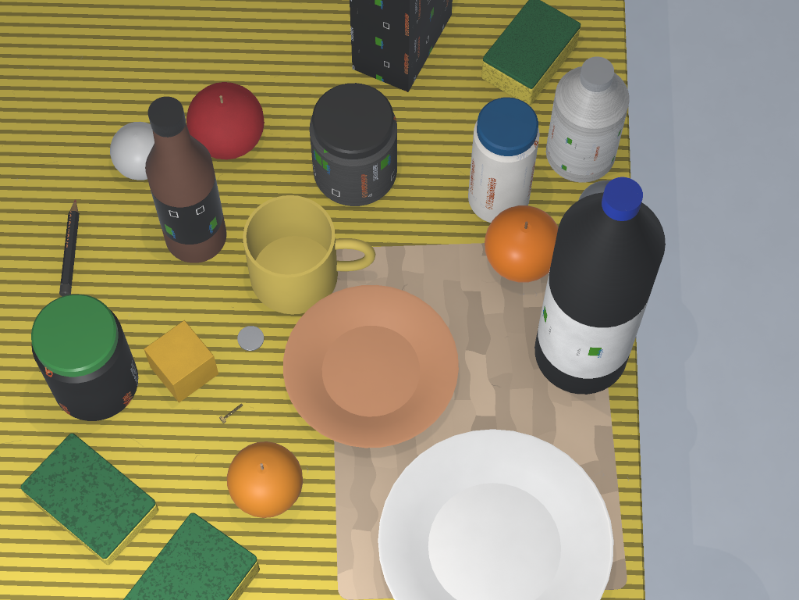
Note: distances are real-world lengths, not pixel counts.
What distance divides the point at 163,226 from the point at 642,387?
916mm

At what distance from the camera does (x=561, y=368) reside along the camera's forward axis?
148.4 centimetres

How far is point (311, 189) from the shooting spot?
1.612 metres

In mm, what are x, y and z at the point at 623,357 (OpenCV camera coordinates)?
(201, 52, 1471)

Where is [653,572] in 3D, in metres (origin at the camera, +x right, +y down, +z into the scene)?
(0.330, 0.354, 2.130)

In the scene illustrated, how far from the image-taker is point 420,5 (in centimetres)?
155.6

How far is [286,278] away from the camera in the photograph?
148.3 cm

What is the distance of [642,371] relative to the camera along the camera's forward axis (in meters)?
2.246

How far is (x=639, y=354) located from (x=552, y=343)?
0.824 m

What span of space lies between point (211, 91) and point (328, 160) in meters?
0.146

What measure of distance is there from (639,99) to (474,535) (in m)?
1.126

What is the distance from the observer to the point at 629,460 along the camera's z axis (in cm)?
149.7

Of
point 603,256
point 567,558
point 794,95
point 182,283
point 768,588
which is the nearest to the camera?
point 603,256

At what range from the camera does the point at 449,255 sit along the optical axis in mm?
1582

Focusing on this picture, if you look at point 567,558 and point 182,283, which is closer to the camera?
point 567,558

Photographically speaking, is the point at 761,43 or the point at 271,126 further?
the point at 761,43

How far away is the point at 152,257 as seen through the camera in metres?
1.581
